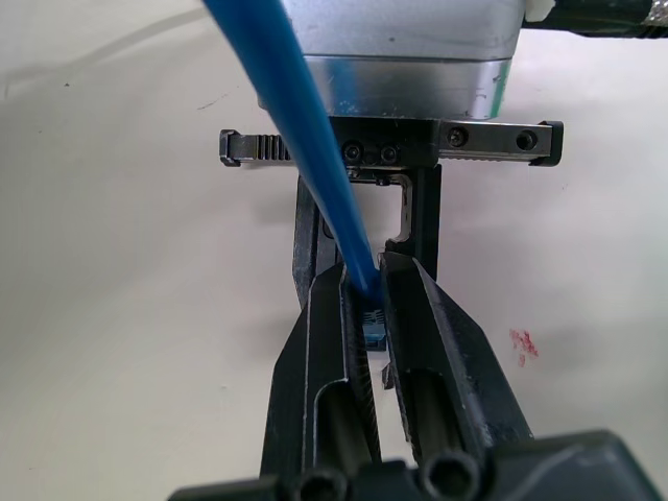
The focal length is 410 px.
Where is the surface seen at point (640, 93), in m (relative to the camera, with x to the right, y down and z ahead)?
(0.124, -0.062, 0.162)

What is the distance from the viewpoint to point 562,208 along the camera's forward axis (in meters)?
0.151

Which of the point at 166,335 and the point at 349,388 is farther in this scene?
the point at 166,335

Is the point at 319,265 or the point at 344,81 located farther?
the point at 319,265

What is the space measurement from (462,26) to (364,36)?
0.064ft

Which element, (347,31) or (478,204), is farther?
(478,204)

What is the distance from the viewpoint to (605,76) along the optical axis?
0.163 m

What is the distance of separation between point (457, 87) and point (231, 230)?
0.094m

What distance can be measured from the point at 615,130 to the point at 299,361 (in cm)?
16.0

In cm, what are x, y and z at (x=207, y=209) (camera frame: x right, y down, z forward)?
(-4.5, -1.5, 15.4)

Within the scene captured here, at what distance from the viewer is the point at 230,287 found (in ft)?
0.486

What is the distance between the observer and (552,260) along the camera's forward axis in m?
0.148

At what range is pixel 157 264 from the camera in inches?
5.98

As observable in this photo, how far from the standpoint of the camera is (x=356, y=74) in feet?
0.268

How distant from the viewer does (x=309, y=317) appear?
0.076 metres

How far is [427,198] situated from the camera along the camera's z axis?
0.116 metres

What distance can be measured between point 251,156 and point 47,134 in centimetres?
10.0
